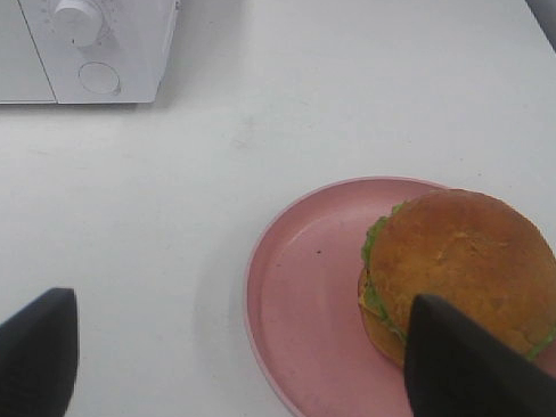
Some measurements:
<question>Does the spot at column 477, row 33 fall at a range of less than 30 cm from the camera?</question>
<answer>no</answer>
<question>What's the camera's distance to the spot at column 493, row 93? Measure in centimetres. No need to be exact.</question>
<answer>Maybe 53 cm.</answer>
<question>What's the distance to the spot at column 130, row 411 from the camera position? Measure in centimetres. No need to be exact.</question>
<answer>It's 34 cm away.</answer>
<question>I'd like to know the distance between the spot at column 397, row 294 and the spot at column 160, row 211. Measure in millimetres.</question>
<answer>approx 210 mm</answer>
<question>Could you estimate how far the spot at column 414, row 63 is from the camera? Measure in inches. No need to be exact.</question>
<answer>22 in or so.</answer>
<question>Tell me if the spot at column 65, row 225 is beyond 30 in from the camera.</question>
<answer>no</answer>
